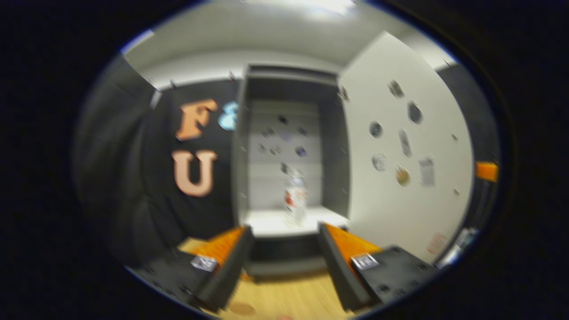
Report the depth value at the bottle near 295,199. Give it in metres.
0.398m
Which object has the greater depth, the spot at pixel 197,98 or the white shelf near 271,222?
The spot at pixel 197,98
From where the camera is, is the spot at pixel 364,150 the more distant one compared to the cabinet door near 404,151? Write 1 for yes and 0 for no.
1
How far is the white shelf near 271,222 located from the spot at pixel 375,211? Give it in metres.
0.333m
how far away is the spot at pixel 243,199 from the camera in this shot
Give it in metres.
0.452m
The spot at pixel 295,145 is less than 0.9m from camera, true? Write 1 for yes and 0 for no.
1
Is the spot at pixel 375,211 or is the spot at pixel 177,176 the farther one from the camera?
The spot at pixel 177,176
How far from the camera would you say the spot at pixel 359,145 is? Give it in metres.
0.369m
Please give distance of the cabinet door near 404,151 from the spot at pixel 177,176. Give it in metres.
1.076m
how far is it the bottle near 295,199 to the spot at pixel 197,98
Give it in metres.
1.048m
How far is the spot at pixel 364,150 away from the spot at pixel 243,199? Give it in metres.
0.414m
